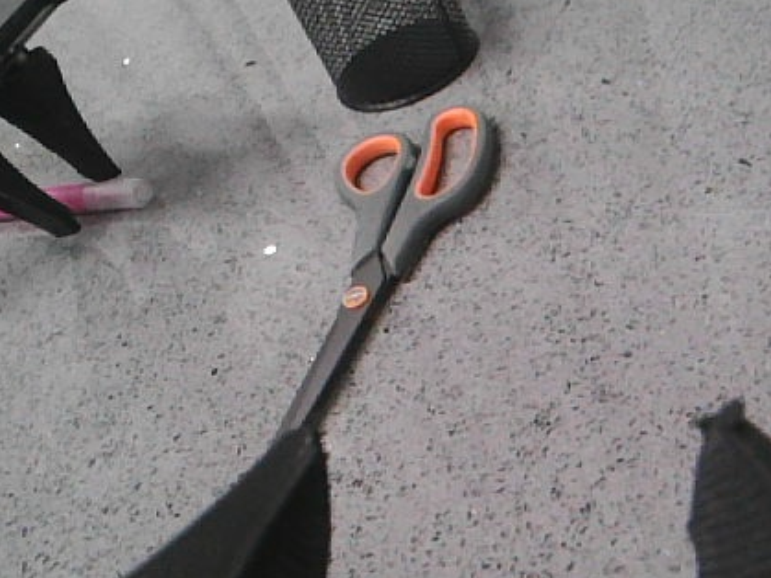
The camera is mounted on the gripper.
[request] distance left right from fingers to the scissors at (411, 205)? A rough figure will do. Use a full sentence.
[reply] Relative to the jaws, the side-to-side position of the scissors at (411, 205) is 4 cm left.
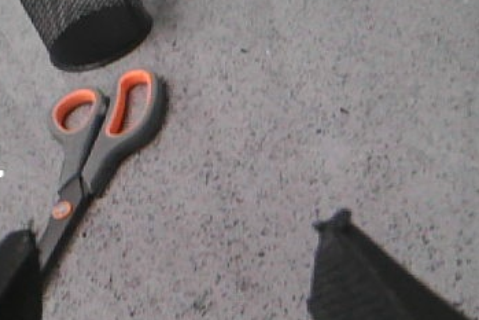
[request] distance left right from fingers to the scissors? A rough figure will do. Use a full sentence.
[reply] Relative to the jaws, the side-to-side position of the scissors is 5 cm left.
